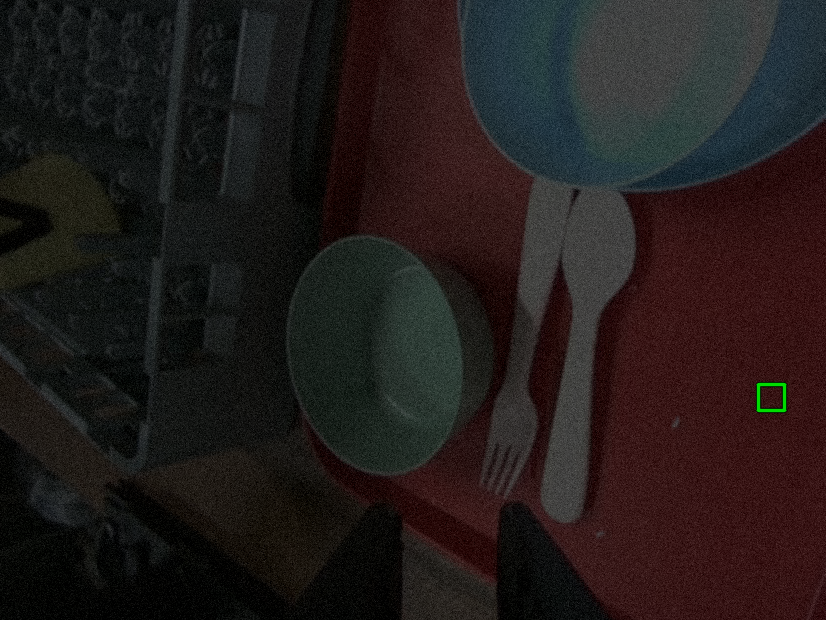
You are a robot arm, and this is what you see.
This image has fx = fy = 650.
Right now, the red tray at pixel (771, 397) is 20 centimeters from the gripper tips.
